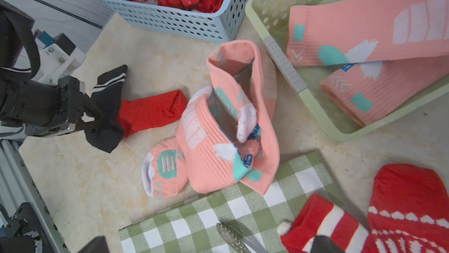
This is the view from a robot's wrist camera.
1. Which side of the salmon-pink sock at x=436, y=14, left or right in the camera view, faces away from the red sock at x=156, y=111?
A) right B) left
A) right
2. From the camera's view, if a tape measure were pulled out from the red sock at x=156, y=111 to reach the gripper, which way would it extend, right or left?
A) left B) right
B) right
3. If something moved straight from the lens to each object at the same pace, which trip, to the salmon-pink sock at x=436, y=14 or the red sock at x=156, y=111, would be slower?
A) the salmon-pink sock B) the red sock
B) the red sock
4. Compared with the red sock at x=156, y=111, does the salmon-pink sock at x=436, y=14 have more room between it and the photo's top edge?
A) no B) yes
A) no
